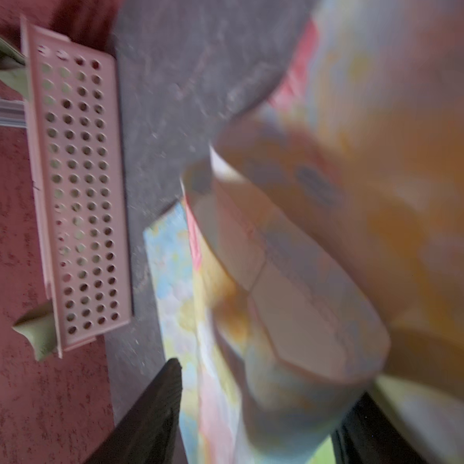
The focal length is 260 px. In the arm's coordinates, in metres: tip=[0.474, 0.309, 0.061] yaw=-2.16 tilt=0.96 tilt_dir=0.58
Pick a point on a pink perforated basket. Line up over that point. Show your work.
Pink perforated basket: pixel (70, 105)
Where the gripper would land: (319, 333)
Gap right in the image ~ -0.285 m
Gap up in the image ~ 0.140 m
Image right, in the arm's axes = (cos(yaw), sin(yaw)) = (cos(-2.16), sin(-2.16)) = (-0.556, -0.831)
Image up, in the arm's axes = (-sin(yaw), cos(yaw)) = (0.831, -0.556)
Move = gap right * image right + gap up * image up = -0.285 * (-0.556, -0.831) + 0.140 * (0.831, -0.556) = (0.275, 0.159) m
New position = tip + move = (0.474, 0.309) + (0.275, 0.159) = (0.749, 0.468) m
Distance to move = sqrt(0.275**2 + 0.159**2) = 0.318 m
Lined up before the move (within 0.02 m)? 0.318 >= 0.02, so no
